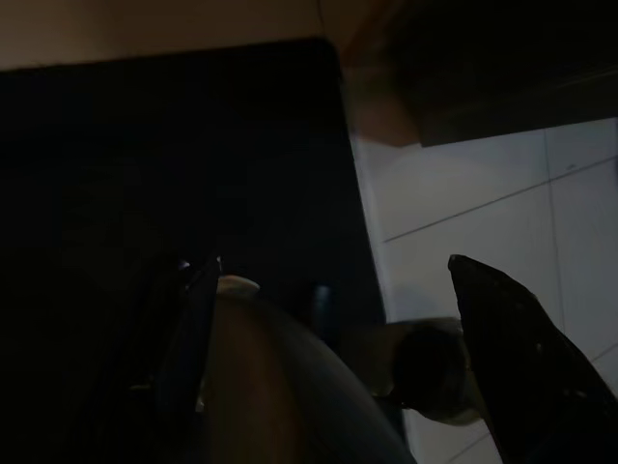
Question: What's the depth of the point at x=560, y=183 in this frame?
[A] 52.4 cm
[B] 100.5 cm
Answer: B

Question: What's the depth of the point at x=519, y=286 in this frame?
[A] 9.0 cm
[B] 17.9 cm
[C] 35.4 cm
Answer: A

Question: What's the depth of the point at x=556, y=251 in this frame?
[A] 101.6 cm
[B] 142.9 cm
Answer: A

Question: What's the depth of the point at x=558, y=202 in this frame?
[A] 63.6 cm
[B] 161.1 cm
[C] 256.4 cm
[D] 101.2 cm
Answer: D

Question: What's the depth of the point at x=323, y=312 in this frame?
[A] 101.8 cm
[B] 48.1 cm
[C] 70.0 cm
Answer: C

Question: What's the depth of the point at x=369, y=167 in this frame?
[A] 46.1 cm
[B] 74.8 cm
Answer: B

